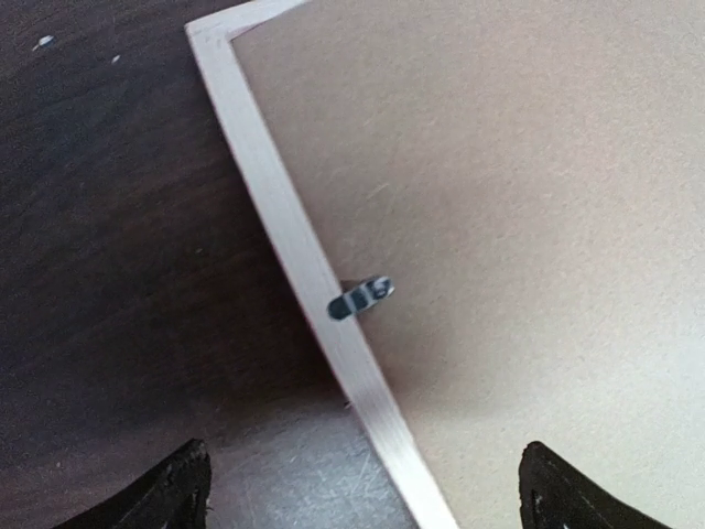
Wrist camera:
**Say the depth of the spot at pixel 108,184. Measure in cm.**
Approx. 12.5 centimetres.

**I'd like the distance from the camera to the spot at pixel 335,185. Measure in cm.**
Approx. 13.5 centimetres.

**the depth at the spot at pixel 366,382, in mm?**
Approx. 125 millimetres.

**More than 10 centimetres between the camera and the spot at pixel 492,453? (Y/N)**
Y.

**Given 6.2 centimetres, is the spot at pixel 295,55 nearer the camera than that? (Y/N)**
N.

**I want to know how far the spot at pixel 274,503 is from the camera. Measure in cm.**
Approx. 13.3 centimetres.

